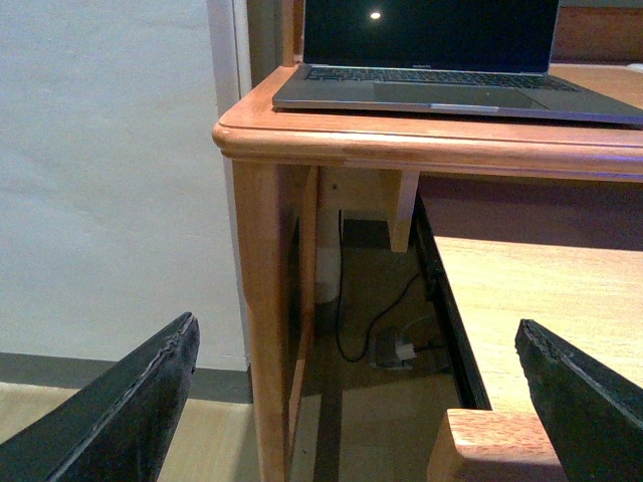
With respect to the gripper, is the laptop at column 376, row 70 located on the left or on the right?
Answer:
right
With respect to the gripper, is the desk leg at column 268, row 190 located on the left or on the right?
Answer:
left
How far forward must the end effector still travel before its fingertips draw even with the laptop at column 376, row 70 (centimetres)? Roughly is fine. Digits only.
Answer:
44
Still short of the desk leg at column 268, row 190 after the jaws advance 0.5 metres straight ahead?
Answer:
No
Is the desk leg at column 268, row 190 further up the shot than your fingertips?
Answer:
Yes
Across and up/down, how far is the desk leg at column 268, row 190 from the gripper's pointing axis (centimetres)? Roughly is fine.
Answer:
left: 5 / down: 5
